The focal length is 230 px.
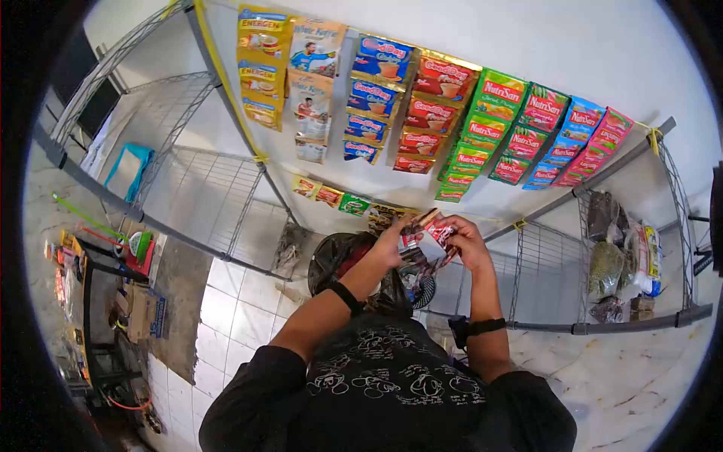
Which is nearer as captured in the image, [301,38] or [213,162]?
[301,38]

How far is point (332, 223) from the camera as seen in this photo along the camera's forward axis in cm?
143.8

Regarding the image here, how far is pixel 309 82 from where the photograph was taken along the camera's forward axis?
31.8 cm

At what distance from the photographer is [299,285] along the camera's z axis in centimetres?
144.9

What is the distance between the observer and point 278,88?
1.142 ft

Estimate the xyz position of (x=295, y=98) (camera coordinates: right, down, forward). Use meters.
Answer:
(-0.144, -0.215, 0.352)

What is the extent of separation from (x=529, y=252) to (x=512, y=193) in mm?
209

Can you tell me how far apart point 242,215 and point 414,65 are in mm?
616

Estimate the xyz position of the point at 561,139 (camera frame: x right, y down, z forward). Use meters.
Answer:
(0.313, -0.135, 0.278)

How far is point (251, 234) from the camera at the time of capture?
999 millimetres

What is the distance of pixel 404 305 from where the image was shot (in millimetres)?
827

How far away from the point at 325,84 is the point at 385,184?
43.0 cm

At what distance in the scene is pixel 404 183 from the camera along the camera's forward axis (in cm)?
69.3

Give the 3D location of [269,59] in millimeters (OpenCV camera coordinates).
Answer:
(-176, -263, 282)

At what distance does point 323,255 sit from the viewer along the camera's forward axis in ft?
3.22

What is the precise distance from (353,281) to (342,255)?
486 mm

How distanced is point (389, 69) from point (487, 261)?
1.290 ft

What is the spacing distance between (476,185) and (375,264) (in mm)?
374

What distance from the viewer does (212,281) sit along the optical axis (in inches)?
51.12
